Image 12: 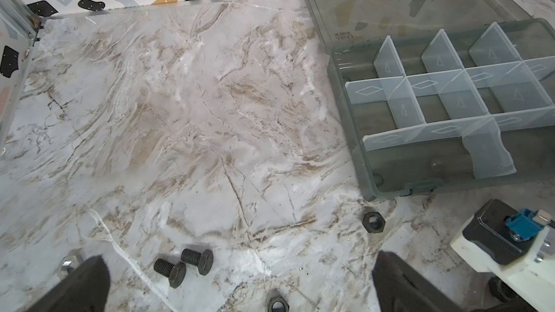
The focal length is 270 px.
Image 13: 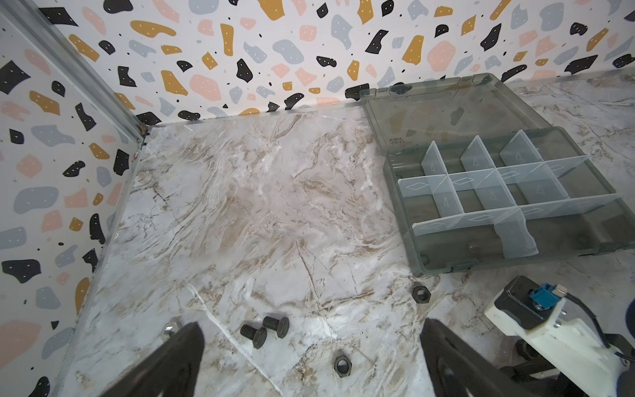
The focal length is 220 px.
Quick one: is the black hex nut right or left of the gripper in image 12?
right

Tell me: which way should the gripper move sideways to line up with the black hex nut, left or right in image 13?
right

